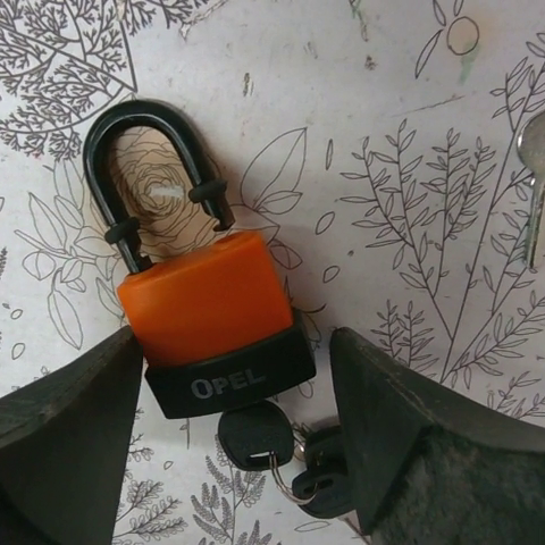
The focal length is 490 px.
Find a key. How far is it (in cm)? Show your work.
Position in the image: (256, 432)
Edge pixels: (222, 447), (291, 428)
Span in the image = sqrt((291 - 222)^2 + (447 - 428)^2) = 72 px
Actual span: about 2.2 cm
Distance = focal length * actual span / span in the image = 490 * 2.2 / 72 = 15.0 cm
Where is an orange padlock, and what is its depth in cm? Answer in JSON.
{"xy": [218, 329], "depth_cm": 13.2}
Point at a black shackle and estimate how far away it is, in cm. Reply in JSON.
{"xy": [132, 114], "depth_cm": 12.6}
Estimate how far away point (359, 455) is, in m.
0.116
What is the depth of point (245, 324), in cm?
13.2
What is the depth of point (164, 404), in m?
0.141
